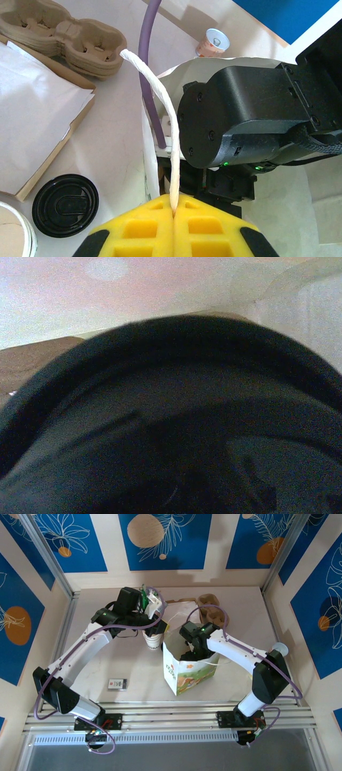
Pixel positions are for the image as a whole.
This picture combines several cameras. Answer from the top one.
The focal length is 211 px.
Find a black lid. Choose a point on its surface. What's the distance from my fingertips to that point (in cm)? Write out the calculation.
Where the fingertips would meet: at (174, 206), depth: about 9.4 cm
Black lid: at (65, 205), depth: about 32.0 cm
Ahead = object depth - fingertip depth = 32.0 - 9.4 = 22.6 cm
Right of the fingertips: about -16.4 cm
Down from the fingertips: about 8.3 cm
Straight-line distance = sqrt(ahead^2 + right^2 + down^2) = sqrt(22.6^2 + (-16.4)^2 + 8.3^2) = 29.1 cm
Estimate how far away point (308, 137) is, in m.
0.125
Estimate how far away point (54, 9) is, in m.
0.392
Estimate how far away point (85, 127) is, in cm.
39.3
